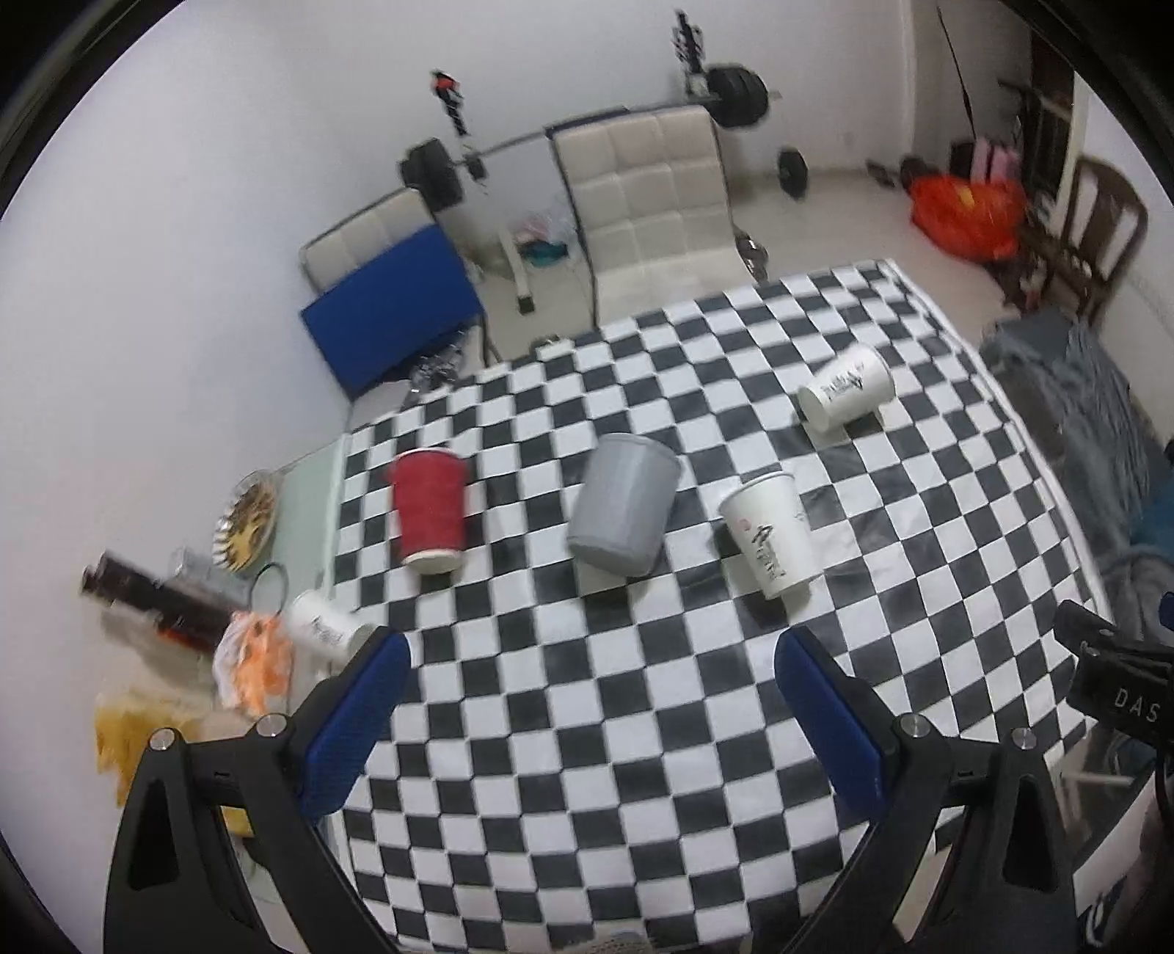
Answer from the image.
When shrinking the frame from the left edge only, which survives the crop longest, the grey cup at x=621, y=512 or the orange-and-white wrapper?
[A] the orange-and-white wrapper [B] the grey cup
[B] the grey cup
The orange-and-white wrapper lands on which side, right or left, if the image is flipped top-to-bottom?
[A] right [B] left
[B] left
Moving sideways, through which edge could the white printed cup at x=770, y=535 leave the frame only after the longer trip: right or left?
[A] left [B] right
[A] left
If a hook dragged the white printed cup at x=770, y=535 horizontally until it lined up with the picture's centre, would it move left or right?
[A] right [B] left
[B] left
